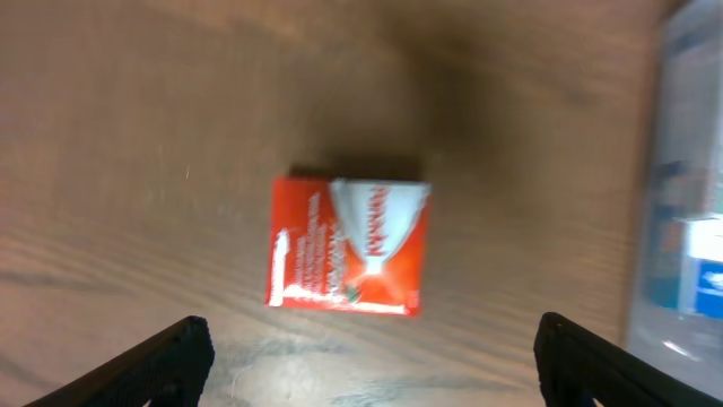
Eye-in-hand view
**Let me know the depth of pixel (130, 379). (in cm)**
6.5

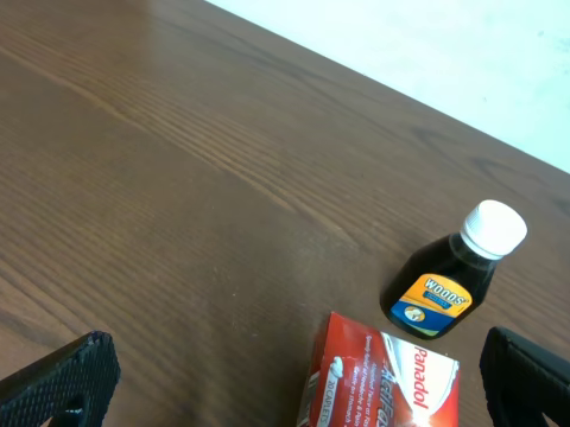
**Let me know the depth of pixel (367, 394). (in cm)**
20.6

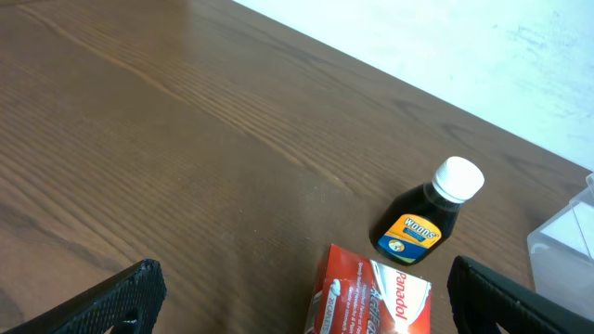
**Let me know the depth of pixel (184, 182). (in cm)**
28.2

